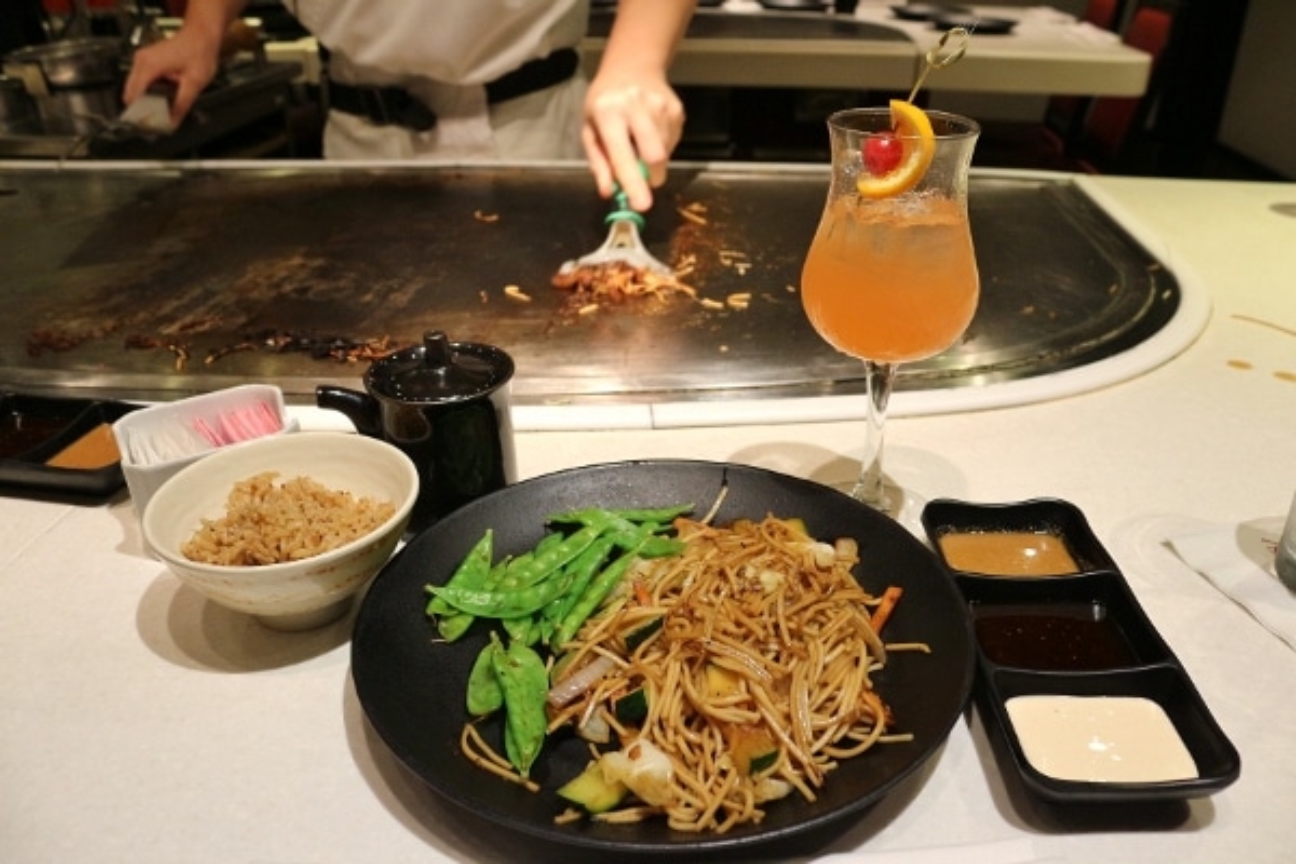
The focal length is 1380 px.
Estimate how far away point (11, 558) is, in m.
0.68
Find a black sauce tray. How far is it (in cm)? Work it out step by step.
Pixel: (1074, 651)
Edge pixels: (951, 500), (1191, 798)
Span in pixels = √((1191 - 951)² + (798 - 500)²) = 383 px
Physical span ≈ 16.2 cm
Distance from the camera = focal length · physical span / span in pixels = 1380 · 16.2 / 383 = 58.4 cm
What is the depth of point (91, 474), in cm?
70.6
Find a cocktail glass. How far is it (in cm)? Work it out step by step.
Pixel: (893, 264)
Edge pixels: (867, 502), (927, 113)
Span in pixels = √((927 - 867)² + (502 - 113)²) = 394 px
Physical span ≈ 18.2 cm
Distance from the camera = focal length · physical span / span in pixels = 1380 · 18.2 / 394 = 63.7 cm
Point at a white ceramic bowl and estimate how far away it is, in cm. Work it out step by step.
Pixel: (286, 579)
Edge pixels: (150, 547), (417, 493)
Span in pixels = √((417 - 150)² + (547 - 493)²) = 272 px
Physical span ≈ 12.3 cm
Distance from the camera = focal length · physical span / span in pixels = 1380 · 12.3 / 272 = 62.4 cm
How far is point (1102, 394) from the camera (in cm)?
81.6
